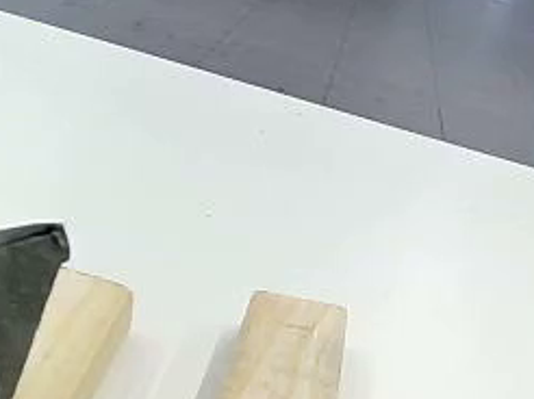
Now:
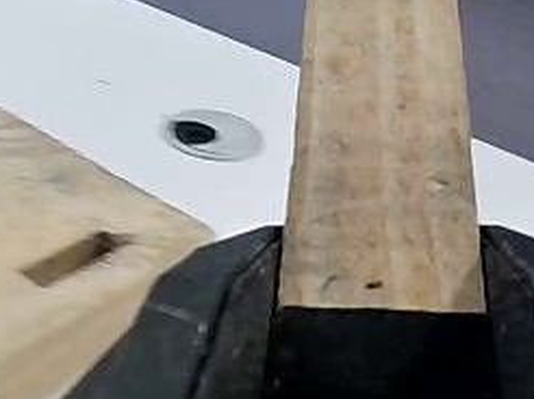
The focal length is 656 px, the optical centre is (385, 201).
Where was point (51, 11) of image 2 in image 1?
out of view
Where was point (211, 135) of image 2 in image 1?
out of view
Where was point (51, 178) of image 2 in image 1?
out of view
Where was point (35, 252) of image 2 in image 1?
out of view
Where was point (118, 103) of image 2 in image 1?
out of view
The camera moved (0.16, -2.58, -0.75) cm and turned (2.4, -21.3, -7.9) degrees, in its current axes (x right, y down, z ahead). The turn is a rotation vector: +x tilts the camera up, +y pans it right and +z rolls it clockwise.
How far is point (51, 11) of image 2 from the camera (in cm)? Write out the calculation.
Same point in image 1: out of view, so can't triangulate
Estimated depth ≈ 48.3 cm
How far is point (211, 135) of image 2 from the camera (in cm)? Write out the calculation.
Same point in image 1: out of view, so can't triangulate
Estimated depth ≈ 38.7 cm
